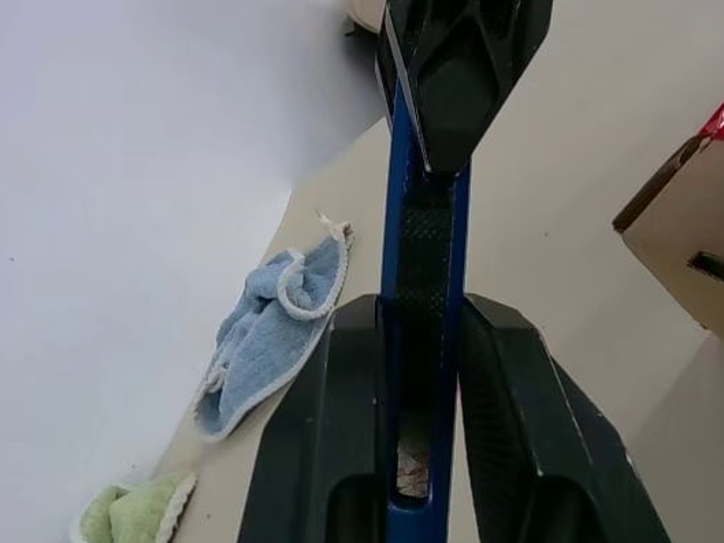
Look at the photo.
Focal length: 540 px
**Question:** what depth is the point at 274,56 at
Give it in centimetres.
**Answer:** Roughly 82.7 cm.

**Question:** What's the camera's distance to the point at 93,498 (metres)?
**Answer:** 0.526 m from the camera.

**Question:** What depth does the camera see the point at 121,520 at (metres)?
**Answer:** Roughly 0.443 m from the viewpoint.

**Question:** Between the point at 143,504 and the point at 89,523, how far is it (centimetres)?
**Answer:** Approximately 6.7 cm.

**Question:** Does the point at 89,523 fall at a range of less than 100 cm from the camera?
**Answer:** Yep

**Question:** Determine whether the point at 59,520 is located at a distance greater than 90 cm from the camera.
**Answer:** Nope

